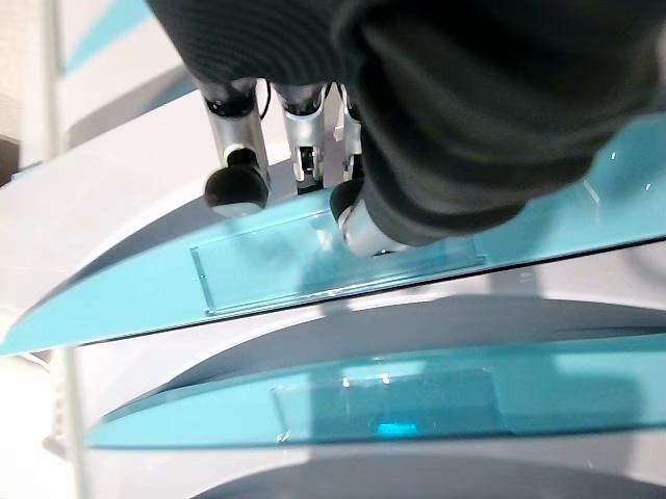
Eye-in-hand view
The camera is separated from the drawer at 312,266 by 0.127 meters.
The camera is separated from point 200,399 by 0.138 meters.
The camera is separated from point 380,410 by 0.114 meters.
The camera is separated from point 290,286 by 0.131 meters.
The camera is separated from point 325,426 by 0.121 meters.
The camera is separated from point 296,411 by 0.124 meters.
